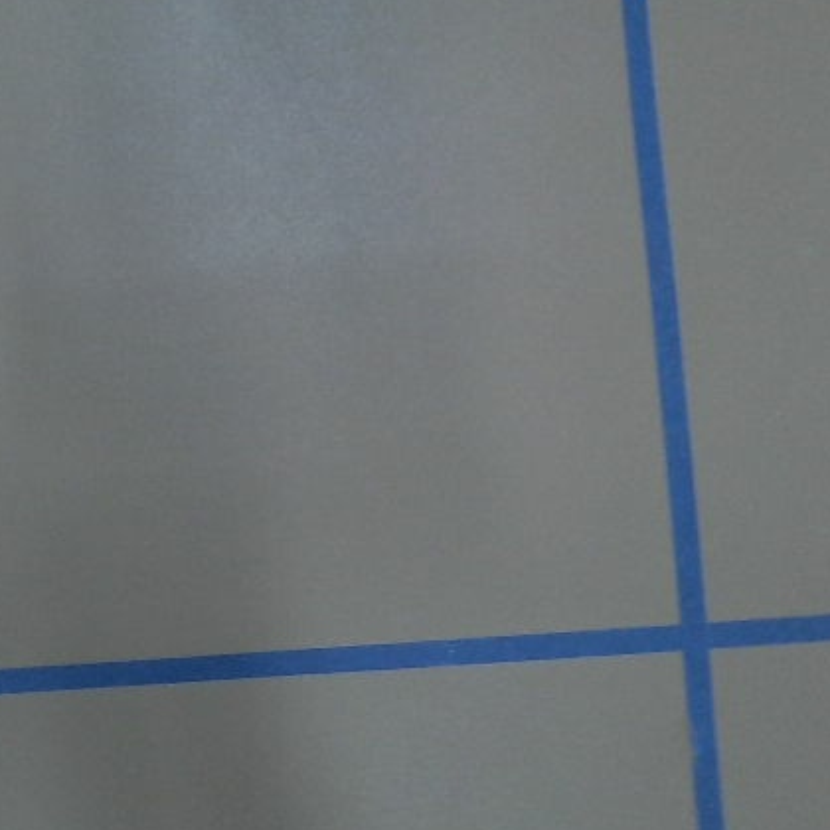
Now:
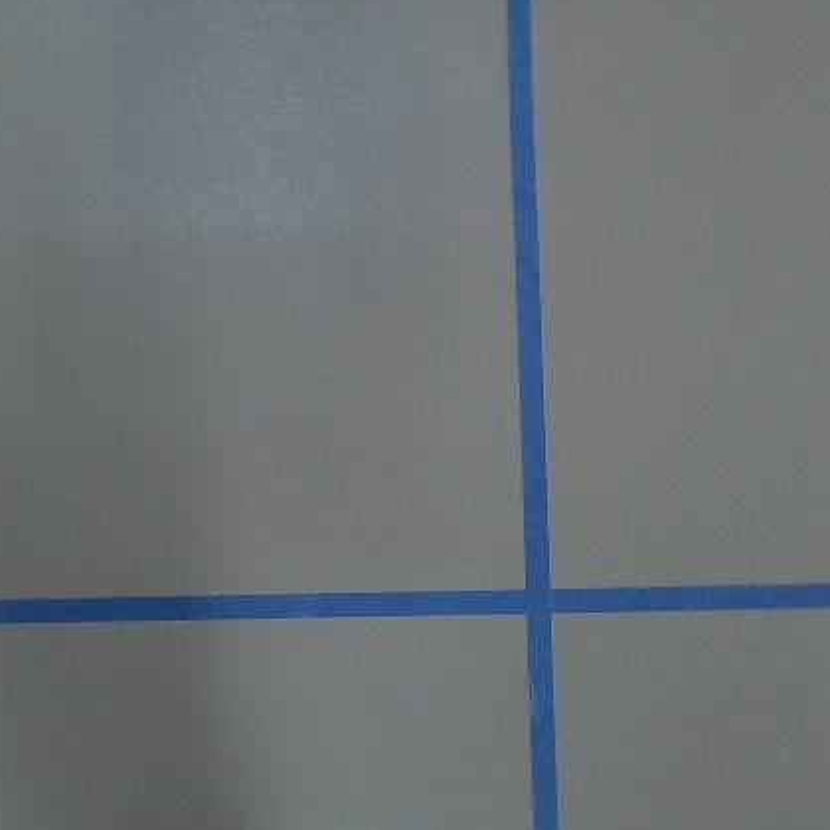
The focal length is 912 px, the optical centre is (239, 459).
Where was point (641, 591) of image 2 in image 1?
[807, 622]
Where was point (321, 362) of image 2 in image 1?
[445, 393]
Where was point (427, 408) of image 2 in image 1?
[562, 435]
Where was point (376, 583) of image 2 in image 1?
[517, 624]
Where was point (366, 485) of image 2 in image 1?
[501, 520]
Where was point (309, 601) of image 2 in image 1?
[446, 646]
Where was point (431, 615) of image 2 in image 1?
[579, 656]
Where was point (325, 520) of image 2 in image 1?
[458, 560]
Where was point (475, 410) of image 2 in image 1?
[614, 435]
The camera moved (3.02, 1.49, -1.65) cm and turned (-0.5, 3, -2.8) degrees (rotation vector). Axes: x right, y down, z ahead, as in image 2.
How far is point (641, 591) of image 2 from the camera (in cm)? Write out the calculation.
Match in image 1: (807, 622)
Lens distortion: small
Corrected for the turn = (807, 622) rotated by (0.5, -3, 2.8) degrees = (734, 635)
Disparity in x = 734 - 641 = 93 px
Pixels from centre = 734 - 239 = 495 px
Depth = (focal length * move right - pixels from centre * move ahead) / disparity = (912 * 3.02 - 495 * (-1.65)) / 93 = (2754.24 - (-816.75)) / 93 = 3570.99 / 93 = 38.4 cm
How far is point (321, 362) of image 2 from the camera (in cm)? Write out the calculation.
Match in image 1: (445, 393)
Lens distortion: small
Corrected for the turn = (445, 393) rotated by (0.5, -3, 2.8) degrees = (399, 395)
Disparity in x = 399 - 321 = 78 px
Pixels from centre = 399 - 239 = 160 px
Depth = (focal length * move right - pixels from centre * move ahead) / disparity = (912 * 3.02 - 160 * (-1.65)) / 78 = (2754.24 - (-264)) / 78 = 3018.24 / 78 = 38.7 cm
